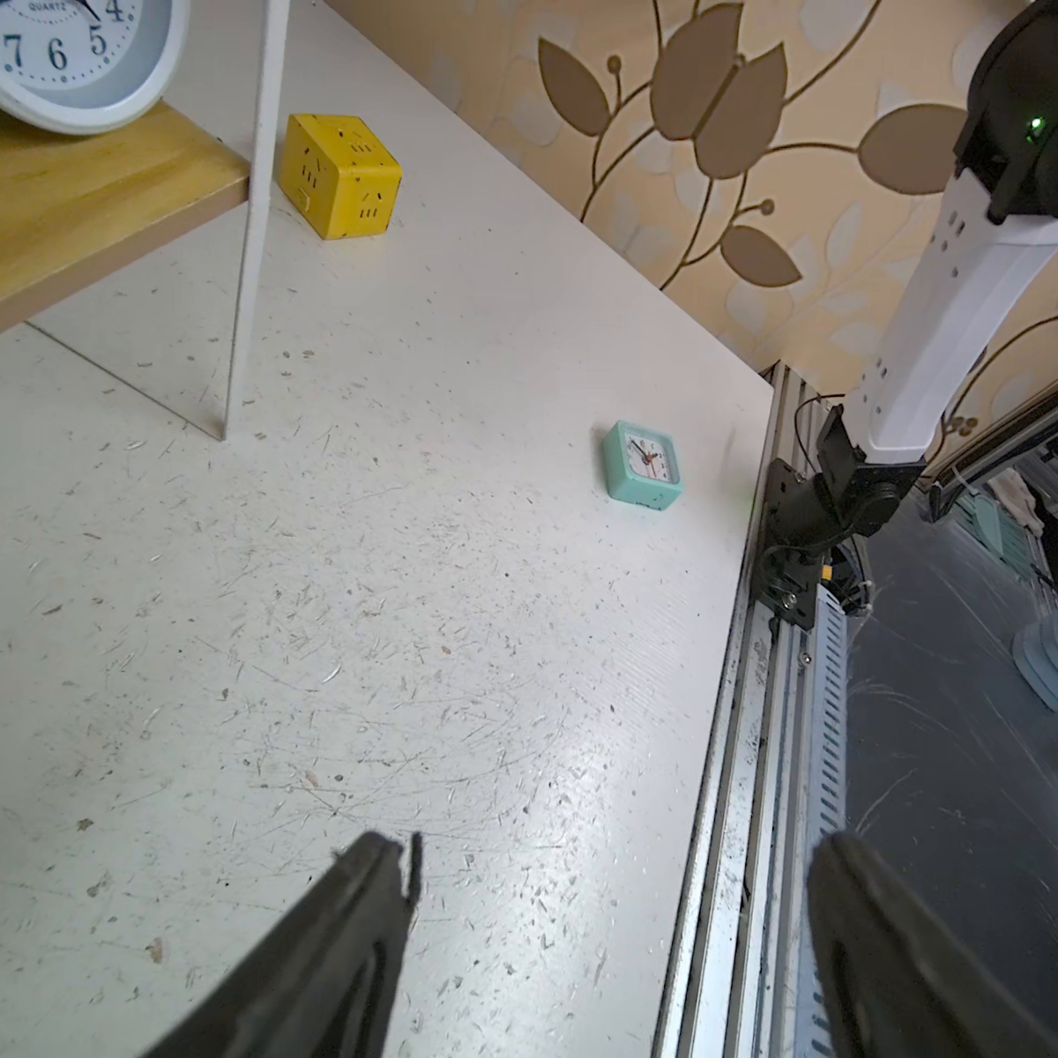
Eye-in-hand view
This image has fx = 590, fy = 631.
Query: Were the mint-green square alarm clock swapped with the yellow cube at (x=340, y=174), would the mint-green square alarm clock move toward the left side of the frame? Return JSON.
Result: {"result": "yes"}
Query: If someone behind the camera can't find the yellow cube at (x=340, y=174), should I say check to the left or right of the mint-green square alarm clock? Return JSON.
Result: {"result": "left"}
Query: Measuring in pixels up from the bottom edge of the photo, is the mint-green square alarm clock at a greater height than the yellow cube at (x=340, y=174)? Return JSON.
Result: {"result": "no"}
